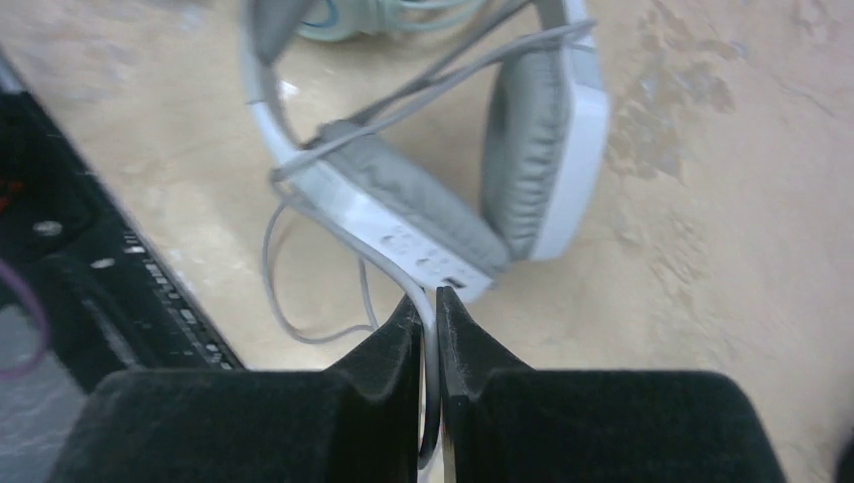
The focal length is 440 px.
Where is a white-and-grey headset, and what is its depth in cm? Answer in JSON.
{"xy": [440, 246], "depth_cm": 20.8}
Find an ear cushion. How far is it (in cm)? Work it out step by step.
Location: (529, 110)
Edges: (505, 242), (540, 52)
Size in pixels = √((540 - 505)² + (242 - 52)²) = 193 px
True size ≈ 9.5 cm
Depth = focal length × true size / size in pixels = 440 × 9.5 / 193 = 21.7 cm
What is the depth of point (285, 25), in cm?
20.7
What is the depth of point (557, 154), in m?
0.209
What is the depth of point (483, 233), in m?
0.219
